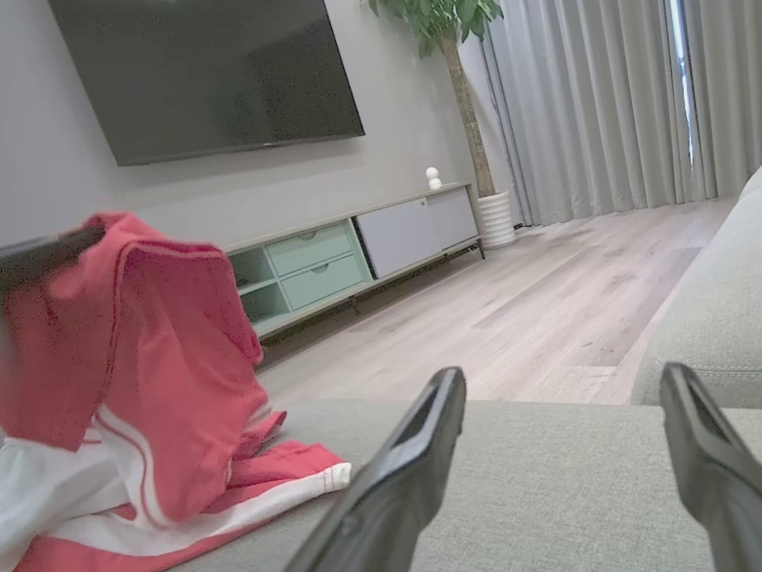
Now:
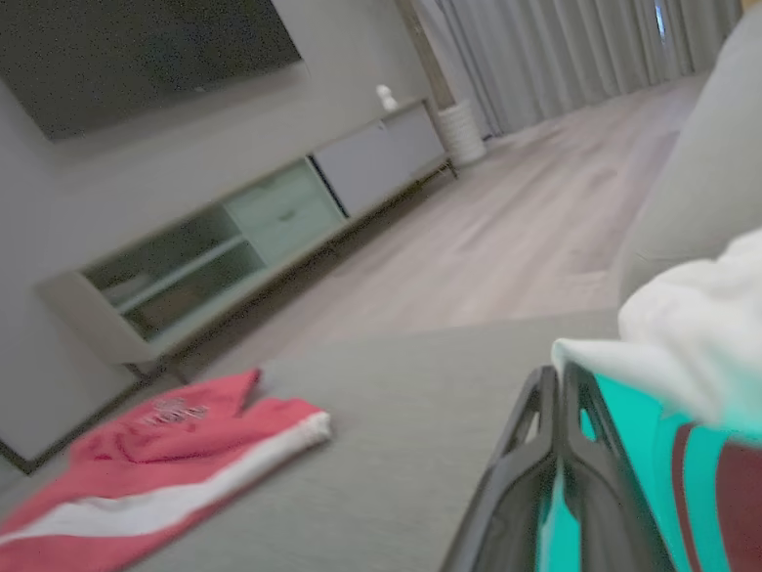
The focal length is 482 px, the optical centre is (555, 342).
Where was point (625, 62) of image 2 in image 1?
[655, 179]
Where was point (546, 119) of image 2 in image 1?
[576, 219]
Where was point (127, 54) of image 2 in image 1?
[209, 103]
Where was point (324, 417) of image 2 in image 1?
[347, 467]
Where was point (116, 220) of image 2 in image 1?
hidden
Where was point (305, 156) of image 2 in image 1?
[348, 218]
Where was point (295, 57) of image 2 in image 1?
[359, 130]
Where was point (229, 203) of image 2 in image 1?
[269, 248]
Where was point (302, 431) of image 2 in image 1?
[324, 478]
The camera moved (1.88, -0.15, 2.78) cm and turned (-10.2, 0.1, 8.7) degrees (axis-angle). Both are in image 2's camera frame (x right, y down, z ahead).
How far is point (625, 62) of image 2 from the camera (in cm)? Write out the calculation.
In image 1: (655, 179)
Lens distortion: small
Corrected for the turn = (655, 179) rotated by (10.2, -0.1, -8.7) degrees = (628, 62)
Shift in x = 628 - 625 = 3 px, too small to triangulate
Estimated depth: about 318.2 cm
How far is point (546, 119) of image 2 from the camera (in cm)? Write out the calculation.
In image 1: (576, 219)
Lens distortion: small
Corrected for the turn = (576, 219) rotated by (10.2, -0.1, -8.7) degrees = (550, 121)
Shift in x = 550 - 546 = 4 px, too small to triangulate
Estimated depth: about 359.1 cm
